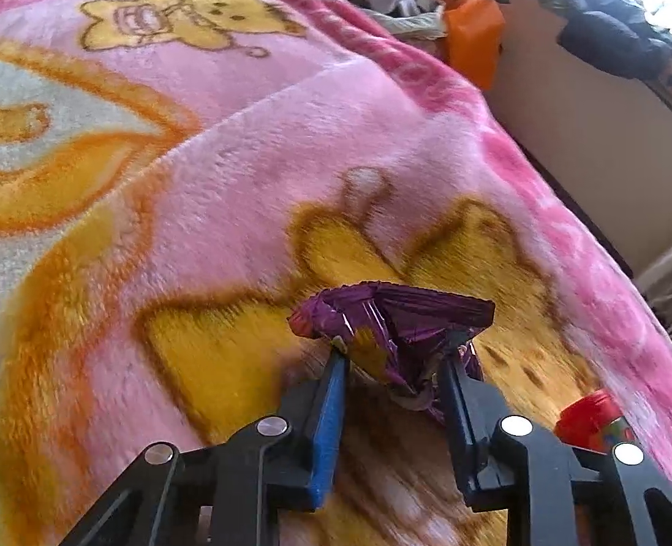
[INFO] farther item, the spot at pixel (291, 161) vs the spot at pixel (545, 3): the spot at pixel (545, 3)
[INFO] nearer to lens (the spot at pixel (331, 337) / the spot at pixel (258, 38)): the spot at pixel (331, 337)
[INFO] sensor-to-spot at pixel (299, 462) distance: 2.9 inches
